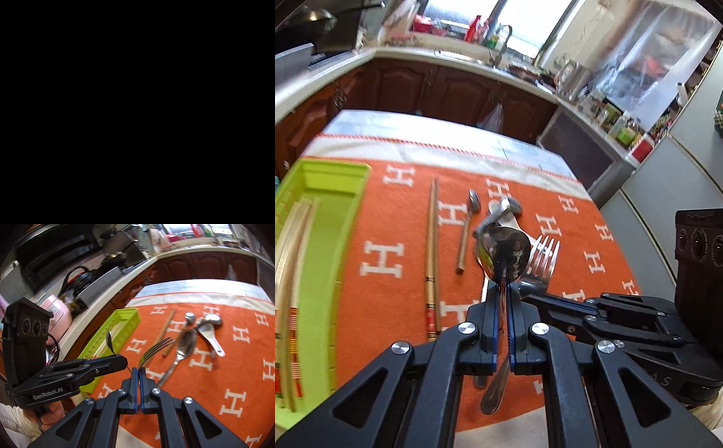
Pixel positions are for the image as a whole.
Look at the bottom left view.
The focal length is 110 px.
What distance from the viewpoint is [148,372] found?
0.218 m

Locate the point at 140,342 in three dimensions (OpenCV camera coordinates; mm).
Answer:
(8, 0, 284)

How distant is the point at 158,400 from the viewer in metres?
0.072

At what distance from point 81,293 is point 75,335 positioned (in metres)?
0.210

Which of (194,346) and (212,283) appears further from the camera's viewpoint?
(212,283)

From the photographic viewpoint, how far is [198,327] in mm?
204

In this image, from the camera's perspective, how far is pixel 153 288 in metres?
0.486

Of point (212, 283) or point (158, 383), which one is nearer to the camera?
point (158, 383)

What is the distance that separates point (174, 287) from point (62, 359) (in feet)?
1.842

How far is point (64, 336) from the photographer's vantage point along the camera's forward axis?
40.6cm

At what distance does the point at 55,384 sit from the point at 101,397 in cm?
20.0

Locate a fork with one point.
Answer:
(154, 350)

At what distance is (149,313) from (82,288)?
1.594 feet

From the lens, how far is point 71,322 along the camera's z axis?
0.475 meters

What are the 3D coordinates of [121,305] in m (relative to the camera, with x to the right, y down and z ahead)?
(-0.097, -0.220, 0.587)

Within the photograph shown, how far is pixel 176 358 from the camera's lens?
0.202 meters

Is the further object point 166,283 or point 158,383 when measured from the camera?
point 166,283

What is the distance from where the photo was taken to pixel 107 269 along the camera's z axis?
28.49 inches
